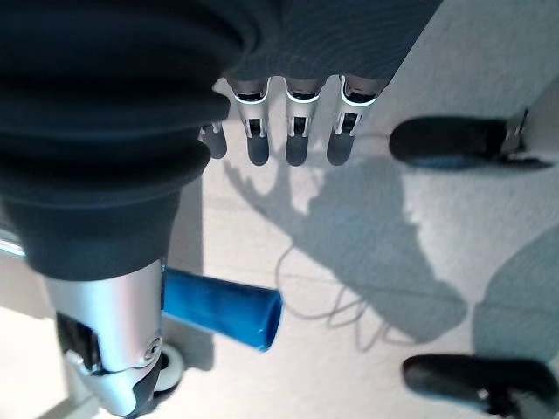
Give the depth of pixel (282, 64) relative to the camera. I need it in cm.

Approx. 9.3 cm

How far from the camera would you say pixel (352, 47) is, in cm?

Approx. 8.4 cm

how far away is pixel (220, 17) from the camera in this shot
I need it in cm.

Approx. 5.2 cm

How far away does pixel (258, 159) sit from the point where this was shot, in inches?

Approx. 9.4 in

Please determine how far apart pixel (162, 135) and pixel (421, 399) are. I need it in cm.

Approx. 61.4 cm

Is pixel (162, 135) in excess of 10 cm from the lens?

No

